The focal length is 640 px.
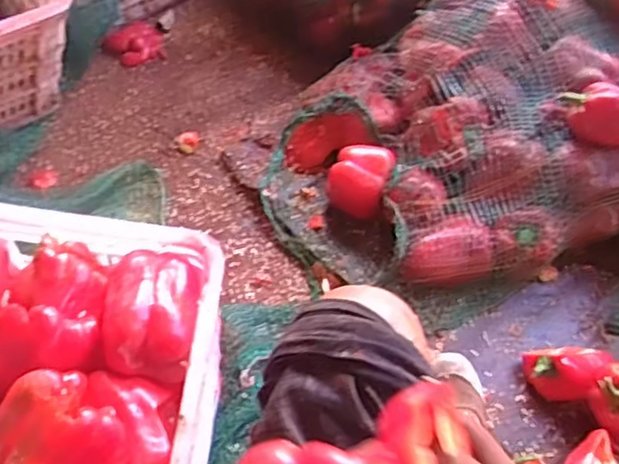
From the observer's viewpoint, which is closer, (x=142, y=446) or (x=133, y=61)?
(x=142, y=446)

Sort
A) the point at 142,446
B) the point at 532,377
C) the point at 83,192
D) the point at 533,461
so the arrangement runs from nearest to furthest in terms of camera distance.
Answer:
1. the point at 142,446
2. the point at 533,461
3. the point at 532,377
4. the point at 83,192

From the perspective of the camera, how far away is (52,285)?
554mm

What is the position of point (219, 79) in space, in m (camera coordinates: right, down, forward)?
(-0.165, -0.273, 1.181)

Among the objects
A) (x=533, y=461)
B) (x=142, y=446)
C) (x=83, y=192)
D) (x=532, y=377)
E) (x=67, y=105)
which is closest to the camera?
(x=142, y=446)

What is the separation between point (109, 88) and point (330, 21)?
0.405 m

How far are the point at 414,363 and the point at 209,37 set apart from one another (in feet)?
3.201

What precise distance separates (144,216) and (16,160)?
0.767 feet

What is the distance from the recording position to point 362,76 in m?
1.039

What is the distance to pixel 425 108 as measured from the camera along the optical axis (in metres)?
0.963

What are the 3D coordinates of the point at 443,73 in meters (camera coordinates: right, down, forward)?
(0.190, -0.226, 0.963)

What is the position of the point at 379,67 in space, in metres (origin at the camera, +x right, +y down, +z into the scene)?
(0.107, -0.254, 1.038)

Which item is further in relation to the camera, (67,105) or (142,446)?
(67,105)

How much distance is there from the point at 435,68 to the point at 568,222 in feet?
0.951

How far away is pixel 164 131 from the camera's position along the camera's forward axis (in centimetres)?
108.9

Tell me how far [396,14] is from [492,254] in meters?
0.439

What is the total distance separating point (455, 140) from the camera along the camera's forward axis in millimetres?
929

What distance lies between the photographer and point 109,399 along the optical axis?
20.47 inches

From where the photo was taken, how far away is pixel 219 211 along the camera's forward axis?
1.007 meters

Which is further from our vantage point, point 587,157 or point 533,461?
point 587,157

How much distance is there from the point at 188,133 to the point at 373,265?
378 millimetres

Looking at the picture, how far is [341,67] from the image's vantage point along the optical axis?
1.078m

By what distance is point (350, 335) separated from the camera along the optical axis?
405mm
